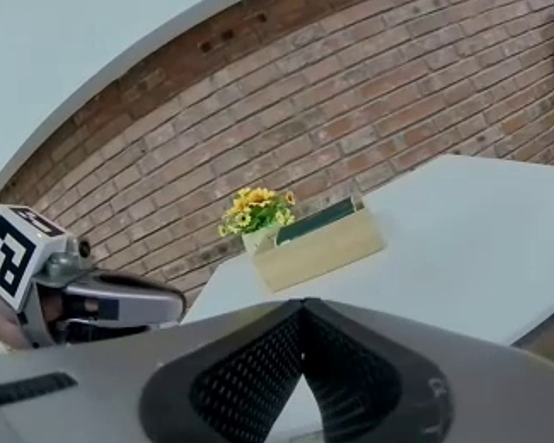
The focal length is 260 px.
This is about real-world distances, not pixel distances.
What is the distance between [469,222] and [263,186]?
56.2cm

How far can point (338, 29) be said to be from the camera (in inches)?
24.04

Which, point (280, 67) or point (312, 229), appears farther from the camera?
point (280, 67)

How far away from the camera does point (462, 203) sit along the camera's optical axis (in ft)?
1.295

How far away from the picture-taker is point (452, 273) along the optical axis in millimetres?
281

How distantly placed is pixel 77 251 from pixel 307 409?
27.6cm

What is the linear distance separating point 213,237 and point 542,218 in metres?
0.816

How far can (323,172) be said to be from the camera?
74.0cm

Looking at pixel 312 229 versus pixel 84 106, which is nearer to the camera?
pixel 312 229

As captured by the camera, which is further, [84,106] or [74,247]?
[84,106]

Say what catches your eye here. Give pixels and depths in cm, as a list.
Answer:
- container [314,242]: 43.9 cm

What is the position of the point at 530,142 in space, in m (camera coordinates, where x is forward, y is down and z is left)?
(0.622, -0.247, -0.879)

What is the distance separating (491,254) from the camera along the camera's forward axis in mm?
261

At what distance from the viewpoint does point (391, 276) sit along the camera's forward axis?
34.9 cm

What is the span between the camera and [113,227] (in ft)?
2.911

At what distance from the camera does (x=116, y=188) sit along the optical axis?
840mm

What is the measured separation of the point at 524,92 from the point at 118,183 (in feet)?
4.737

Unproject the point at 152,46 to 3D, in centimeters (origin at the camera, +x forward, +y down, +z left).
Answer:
(62.7, -49.8, 38.3)
